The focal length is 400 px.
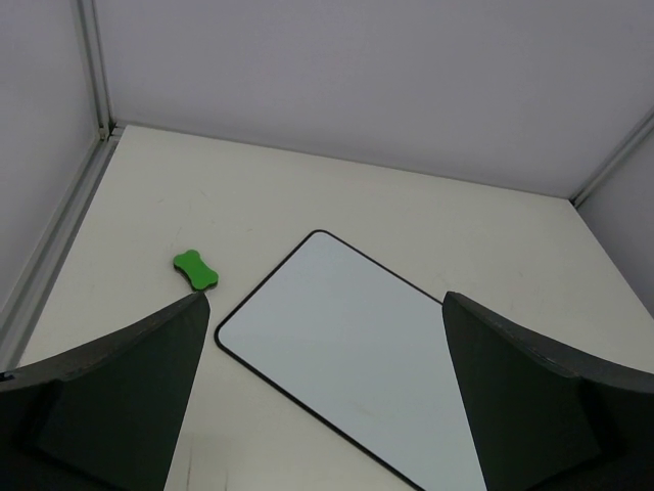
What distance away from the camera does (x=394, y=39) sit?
766 mm

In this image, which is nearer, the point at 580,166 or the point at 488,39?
the point at 488,39

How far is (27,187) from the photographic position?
54.8 centimetres

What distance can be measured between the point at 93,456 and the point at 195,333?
5.9 cm

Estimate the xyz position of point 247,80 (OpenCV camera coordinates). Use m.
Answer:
(-0.167, -0.348, 0.809)

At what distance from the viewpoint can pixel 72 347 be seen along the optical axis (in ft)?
1.626

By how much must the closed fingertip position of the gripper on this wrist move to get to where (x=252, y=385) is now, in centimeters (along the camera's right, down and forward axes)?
(-9.7, 15.4, 36.4)

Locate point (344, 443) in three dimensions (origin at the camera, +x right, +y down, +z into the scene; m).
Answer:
(0.018, 0.237, 0.496)

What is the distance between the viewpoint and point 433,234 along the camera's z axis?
0.804 m

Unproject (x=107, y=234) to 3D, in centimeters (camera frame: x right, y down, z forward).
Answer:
(-34.4, -2.7, 61.6)

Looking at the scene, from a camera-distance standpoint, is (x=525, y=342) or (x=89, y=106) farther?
(x=89, y=106)

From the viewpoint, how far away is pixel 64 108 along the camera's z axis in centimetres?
64.5

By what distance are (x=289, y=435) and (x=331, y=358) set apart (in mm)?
119

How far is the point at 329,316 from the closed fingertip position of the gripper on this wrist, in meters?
0.466

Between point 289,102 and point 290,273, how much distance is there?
407mm

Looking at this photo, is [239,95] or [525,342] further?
[239,95]

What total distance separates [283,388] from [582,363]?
47.9cm

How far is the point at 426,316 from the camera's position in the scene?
2.145 feet

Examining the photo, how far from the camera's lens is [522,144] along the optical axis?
966mm

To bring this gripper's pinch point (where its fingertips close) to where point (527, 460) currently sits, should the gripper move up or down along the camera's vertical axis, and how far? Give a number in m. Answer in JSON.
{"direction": "down", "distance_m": 0.028}

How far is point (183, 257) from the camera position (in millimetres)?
607

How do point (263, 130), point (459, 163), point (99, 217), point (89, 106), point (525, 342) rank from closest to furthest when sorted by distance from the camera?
point (525, 342)
point (99, 217)
point (89, 106)
point (263, 130)
point (459, 163)

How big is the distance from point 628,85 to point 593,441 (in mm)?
1084

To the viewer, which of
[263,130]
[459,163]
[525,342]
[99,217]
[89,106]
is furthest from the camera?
[459,163]

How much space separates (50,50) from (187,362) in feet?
2.209

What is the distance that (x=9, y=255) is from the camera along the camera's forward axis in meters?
0.518

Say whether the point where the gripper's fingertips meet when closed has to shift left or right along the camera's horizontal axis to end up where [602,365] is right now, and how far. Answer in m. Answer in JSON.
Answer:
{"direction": "right", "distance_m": 0.057}
